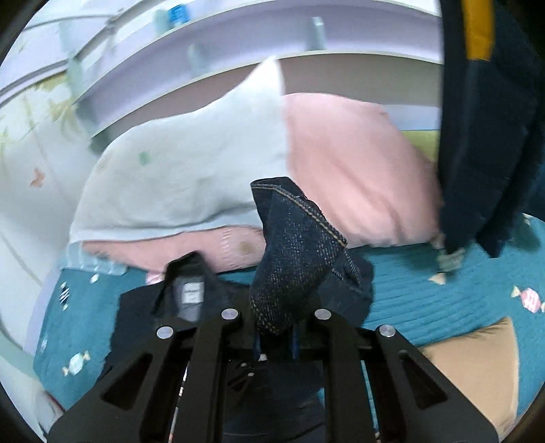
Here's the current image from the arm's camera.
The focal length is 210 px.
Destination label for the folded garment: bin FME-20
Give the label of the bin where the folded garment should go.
The folded garment should go in bin FME-20.
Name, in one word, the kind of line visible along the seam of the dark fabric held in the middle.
Stitching
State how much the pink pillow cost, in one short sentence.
I can't tell the pillow's price from the photo.
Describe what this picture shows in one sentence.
A black gripper holds up a piece of dark fabric above a teal bed with white and pink pillows, while more dark clothing lies on the bed and hangs at the upper right.
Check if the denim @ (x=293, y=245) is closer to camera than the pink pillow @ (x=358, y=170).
yes
